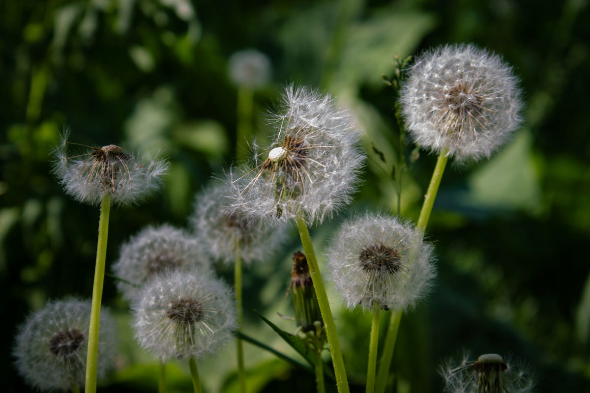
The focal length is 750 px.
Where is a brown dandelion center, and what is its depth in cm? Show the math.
Location: (379, 259)
Edge pixels: (359, 257), (399, 260)
Size in pixels = √((399 − 359)² + (260 − 257)²) = 40 px
Actual size ≈ 1.3 cm
Depth = focal length × actual size ÷ size in pixels = 750 × 1.3 ÷ 40 = 24.4 cm
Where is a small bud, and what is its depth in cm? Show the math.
Location: (304, 294)
Edge pixels: (297, 251), (309, 330)
Size in pixels = √((309 − 297)² + (330 − 251)²) = 80 px
Actual size ≈ 2.8 cm
Depth = focal length × actual size ÷ size in pixels = 750 × 2.8 ÷ 80 = 26.2 cm
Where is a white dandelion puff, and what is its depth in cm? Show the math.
Location: (300, 164)
Edge pixels: (251, 221), (345, 109)
Size in pixels = √((345 − 251)² + (221 − 109)²) = 146 px
Actual size ≈ 4.7 cm
Depth = focal length × actual size ÷ size in pixels = 750 × 4.7 ÷ 146 = 24.1 cm
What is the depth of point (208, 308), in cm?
25.5
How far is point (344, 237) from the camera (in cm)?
24.9
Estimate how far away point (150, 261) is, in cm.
30.5
